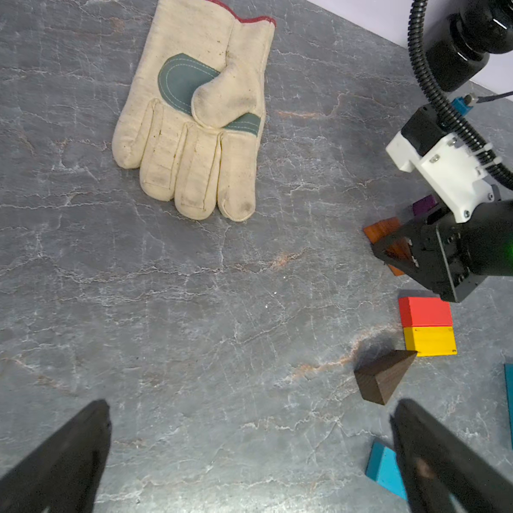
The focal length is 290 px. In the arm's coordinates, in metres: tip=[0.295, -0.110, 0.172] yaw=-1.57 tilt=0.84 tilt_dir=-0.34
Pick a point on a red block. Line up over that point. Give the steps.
Red block: at (420, 311)
Going straight down, the gripper lands at: (180, 377)
Offset right in the image ~ 0.252 m
Offset up in the image ~ 0.058 m
Image right, in the arm's axes = (cos(yaw), sin(yaw)) = (cos(-1.57), sin(-1.57)) = (0.001, -1.000)
Image up, in the arm's axes = (-sin(yaw), cos(yaw)) = (1.000, 0.001)
Move = offset right * image right + offset up * image up = 0.252 * (0.001, -1.000) + 0.058 * (1.000, 0.001) = (0.058, -0.252) m
Target = tip + move = (0.295, -0.110) + (0.058, -0.252) = (0.353, -0.362) m
Distance to move = sqrt(0.058**2 + (-0.252)**2) = 0.259 m
Already lined up (within 0.02 m)? 0.259 >= 0.02, so no
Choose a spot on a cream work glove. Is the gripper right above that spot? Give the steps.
Cream work glove: at (192, 116)
Going straight down, the gripper lands at: (180, 377)
Offset right in the image ~ -0.007 m, ignoring height (the point only appears right of the landing spot because of the viewpoint)
Offset up in the image ~ 0.217 m
Image right, in the arm's axes = (cos(yaw), sin(yaw)) = (cos(-1.57), sin(-1.57)) = (0.001, -1.000)
Image up, in the arm's axes = (-sin(yaw), cos(yaw)) = (1.000, 0.001)
Move = offset right * image right + offset up * image up = -0.007 * (0.001, -1.000) + 0.217 * (1.000, 0.001) = (0.217, 0.007) m
Target = tip + move = (0.295, -0.110) + (0.217, 0.007) = (0.512, -0.103) m
Distance to move = sqrt(0.217**2 + 0.007**2) = 0.217 m
Lined up (within 0.02 m)? 0.217 >= 0.02, so no
